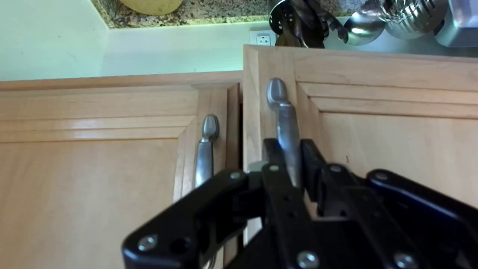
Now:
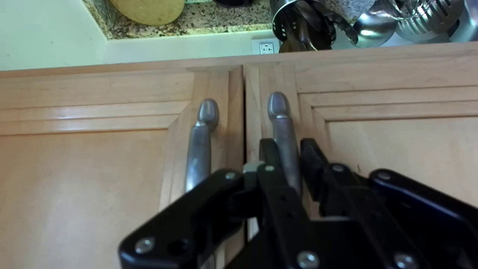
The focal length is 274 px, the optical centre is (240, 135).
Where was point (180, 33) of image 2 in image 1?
[180, 23]
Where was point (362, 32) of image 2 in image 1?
[353, 30]
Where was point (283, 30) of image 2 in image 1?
[279, 23]
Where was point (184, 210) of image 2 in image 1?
on the gripper
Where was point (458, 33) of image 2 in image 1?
[442, 33]
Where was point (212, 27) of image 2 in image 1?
[211, 18]
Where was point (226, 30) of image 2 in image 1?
[225, 21]
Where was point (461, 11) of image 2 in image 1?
[445, 12]
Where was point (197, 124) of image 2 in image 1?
[202, 140]
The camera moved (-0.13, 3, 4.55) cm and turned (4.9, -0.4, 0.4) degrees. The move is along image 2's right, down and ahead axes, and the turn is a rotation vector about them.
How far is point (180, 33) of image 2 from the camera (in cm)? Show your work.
Same point in image 1: (180, 23)
Lens distortion: small
Without the rotation = (180, 23) rotated by (-4.9, 0.4, -0.4) degrees = (183, 50)
Shift in y = 50 - 33 = 17 px
Pixels from centre = 50 - 135 = -85 px
Depth = (focal length * move down - pixels from centre * move ahead) / shift = (274 * 3 - (-85) * 4.55) / 17 = (822 - (-386.75)) / 17 = 1208.75 / 17 = 71.1 cm
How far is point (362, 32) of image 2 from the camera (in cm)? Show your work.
Same point in image 1: (353, 30)
Lens distortion: small
Without the rotation = (353, 30) rotated by (-4.9, 0.4, -0.4) degrees = (351, 55)
Shift in y = 55 - 32 = 23 px
Pixels from centre = 55 - 135 = -80 px
Depth = (focal length * move down - pixels from centre * move ahead) / shift = (274 * 3 - (-80) * 4.55) / 23 = (822 - (-364)) / 23 = 1186 / 23 = 51.6 cm
